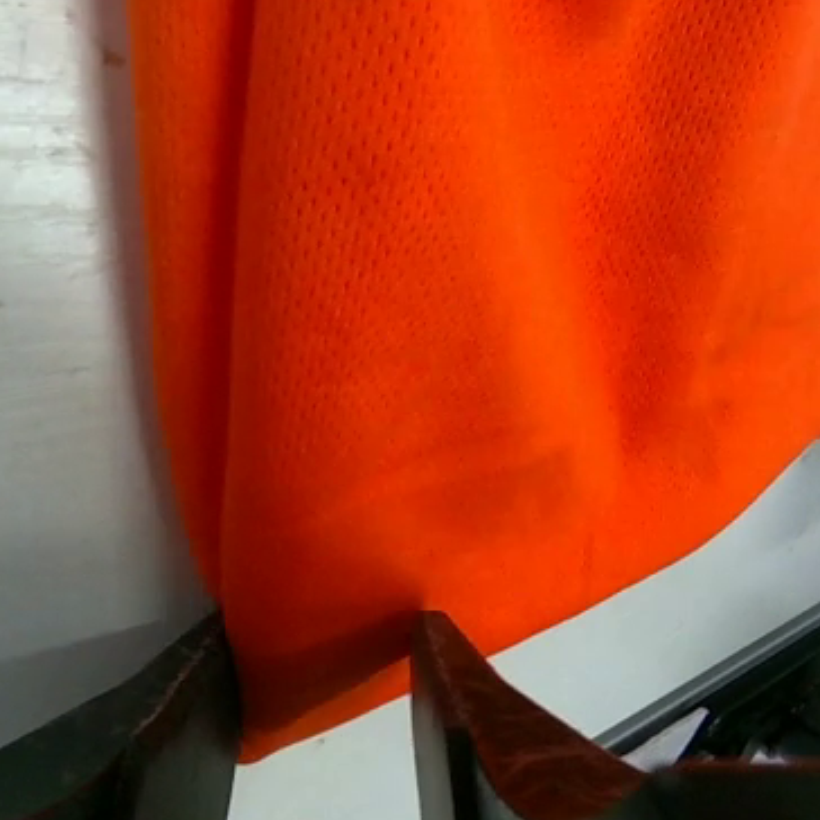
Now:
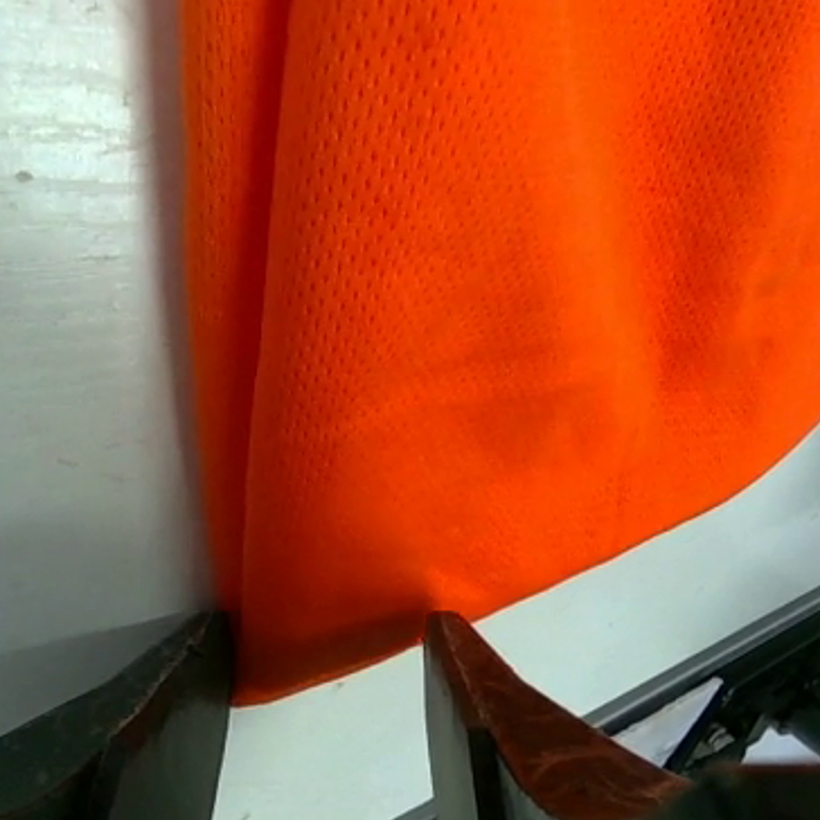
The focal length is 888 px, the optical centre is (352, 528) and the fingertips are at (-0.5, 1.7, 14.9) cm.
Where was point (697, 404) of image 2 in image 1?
[658, 465]
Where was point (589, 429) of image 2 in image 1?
[550, 500]
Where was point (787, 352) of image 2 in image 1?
[745, 412]
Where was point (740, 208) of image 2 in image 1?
[688, 285]
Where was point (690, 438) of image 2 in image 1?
[653, 497]
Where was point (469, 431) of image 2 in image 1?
[433, 512]
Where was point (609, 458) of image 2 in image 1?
[572, 524]
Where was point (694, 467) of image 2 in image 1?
[658, 525]
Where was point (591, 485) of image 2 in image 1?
[555, 550]
